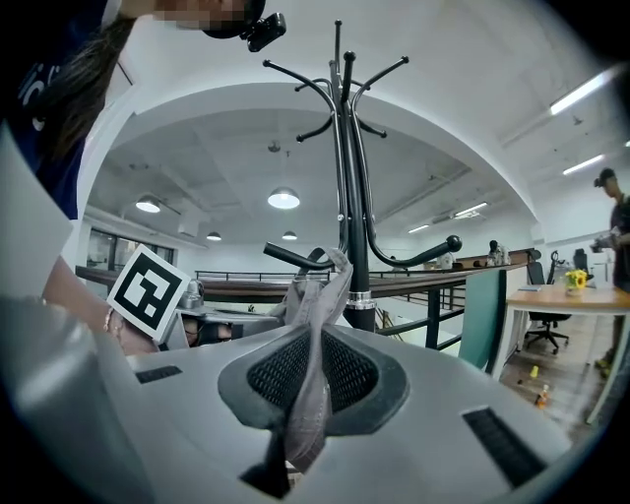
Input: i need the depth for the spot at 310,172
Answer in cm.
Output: It's roughly 305.0 centimeters from the lens.
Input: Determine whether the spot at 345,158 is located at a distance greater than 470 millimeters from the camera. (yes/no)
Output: no
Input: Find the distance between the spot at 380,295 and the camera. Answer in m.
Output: 0.586 meters, roughly.
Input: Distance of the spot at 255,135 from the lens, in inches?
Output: 78.3 inches or so.
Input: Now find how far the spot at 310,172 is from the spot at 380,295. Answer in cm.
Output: About 315.2 centimeters, straight-line.
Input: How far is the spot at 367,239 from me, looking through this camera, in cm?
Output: It's roughly 21.2 centimeters from the lens.
